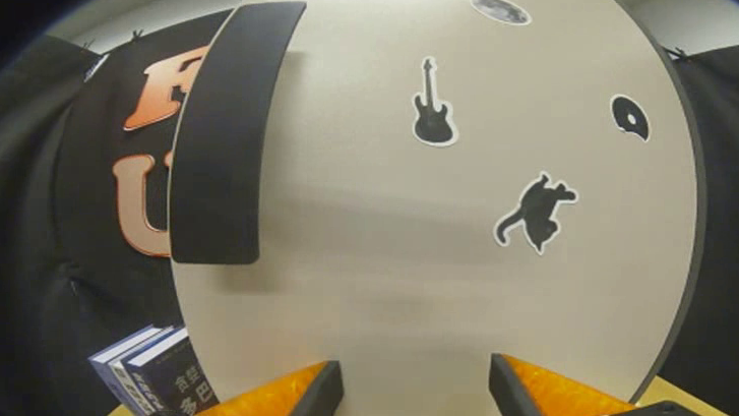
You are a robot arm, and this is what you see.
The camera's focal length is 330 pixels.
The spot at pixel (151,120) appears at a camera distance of 27.3 inches.
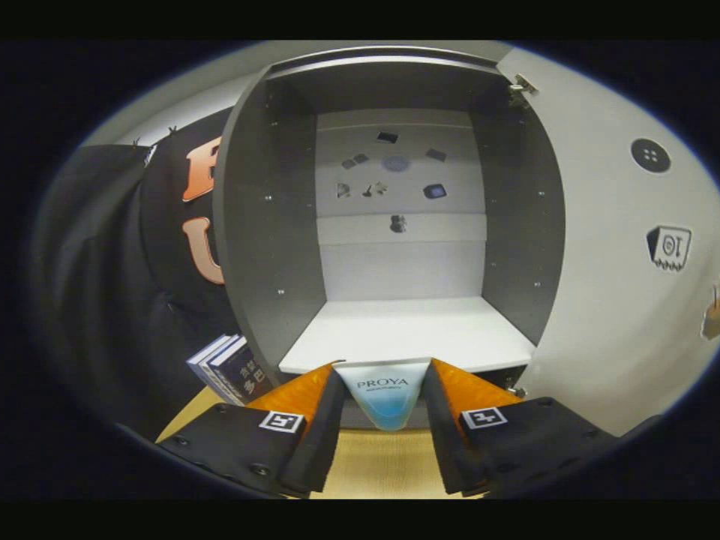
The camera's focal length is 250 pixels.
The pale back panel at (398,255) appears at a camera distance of 20.3 inches.
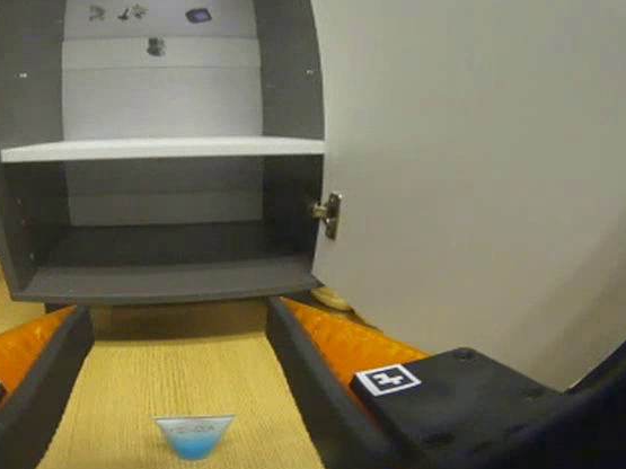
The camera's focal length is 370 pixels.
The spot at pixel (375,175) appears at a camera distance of 8.8 inches.
